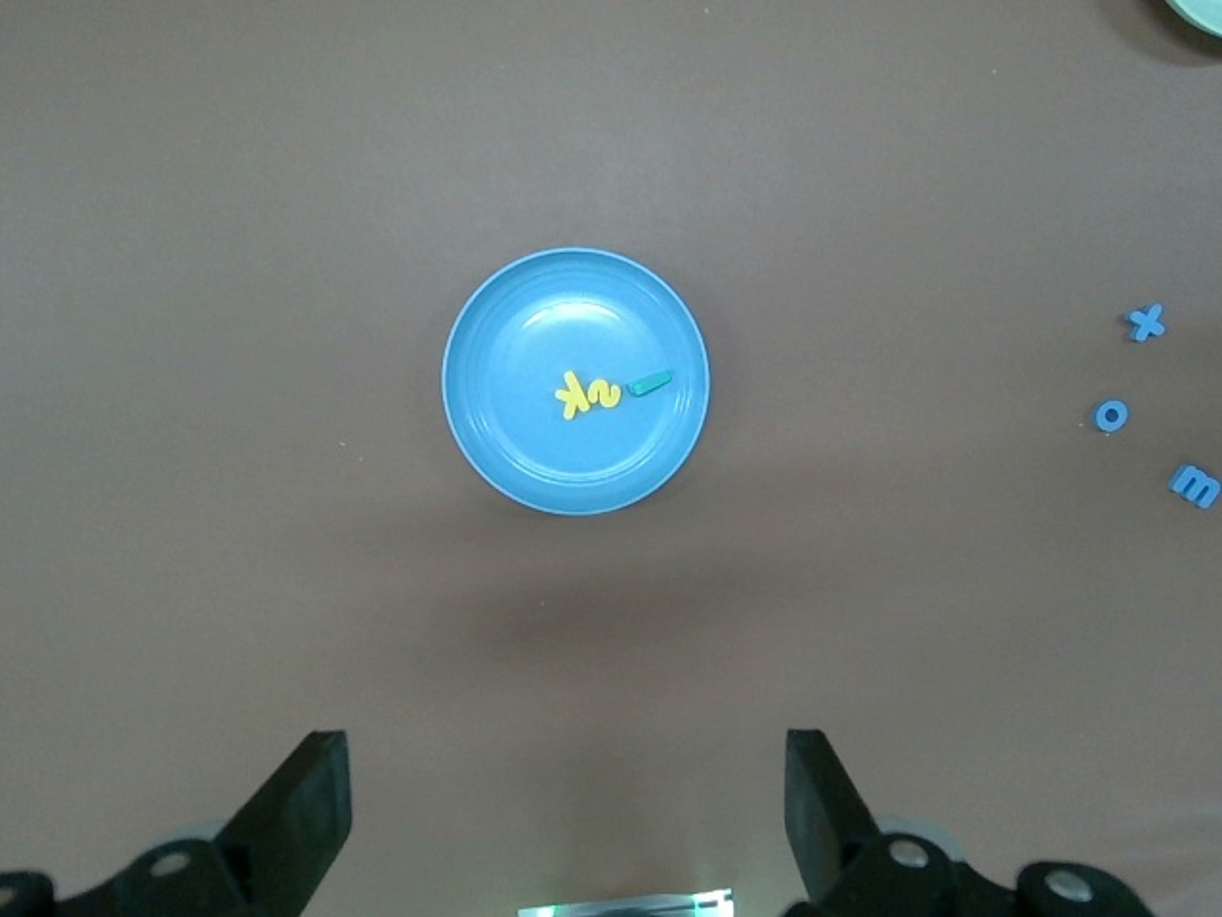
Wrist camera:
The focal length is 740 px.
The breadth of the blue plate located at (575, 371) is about 196 mm.
